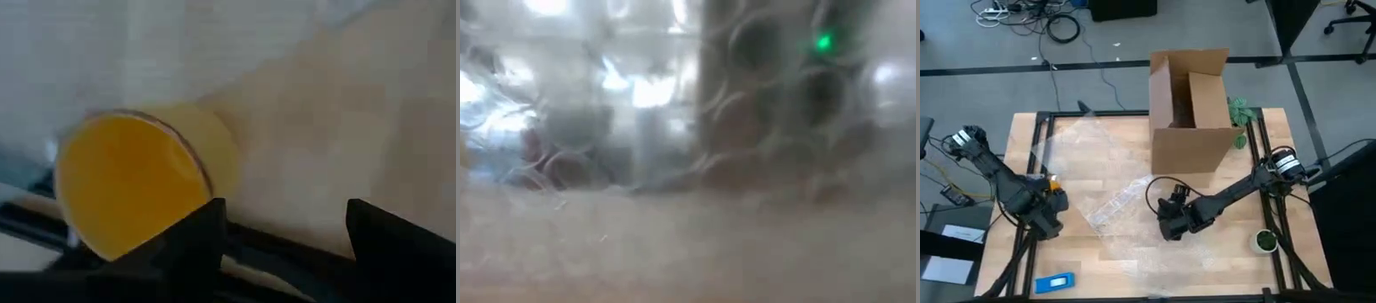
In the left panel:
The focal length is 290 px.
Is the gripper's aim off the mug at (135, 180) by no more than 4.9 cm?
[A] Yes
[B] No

[B] No

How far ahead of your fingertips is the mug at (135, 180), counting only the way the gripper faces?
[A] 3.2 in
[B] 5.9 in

[A] 3.2 in

